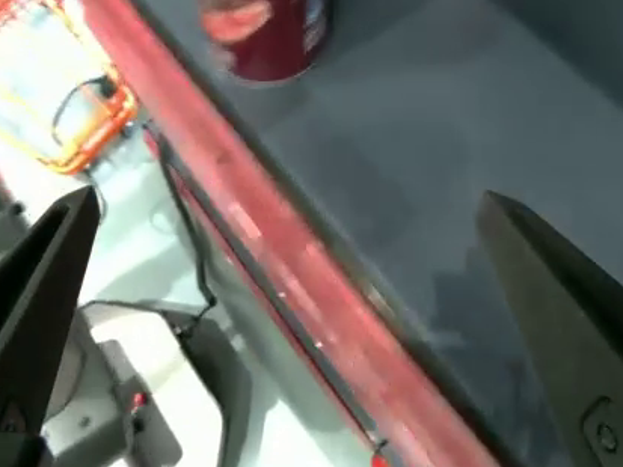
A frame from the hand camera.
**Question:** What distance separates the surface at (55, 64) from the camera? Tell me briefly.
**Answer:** Looks like 133 cm.

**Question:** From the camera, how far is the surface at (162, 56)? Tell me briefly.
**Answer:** Somewhere near 27 cm.

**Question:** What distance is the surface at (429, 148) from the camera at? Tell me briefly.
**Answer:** The camera is 24 cm from the surface at (429, 148).

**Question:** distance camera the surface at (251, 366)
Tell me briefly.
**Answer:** Looks like 108 cm.

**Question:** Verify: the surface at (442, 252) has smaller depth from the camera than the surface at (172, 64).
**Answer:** Yes.

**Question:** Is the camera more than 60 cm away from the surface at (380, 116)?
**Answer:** No.

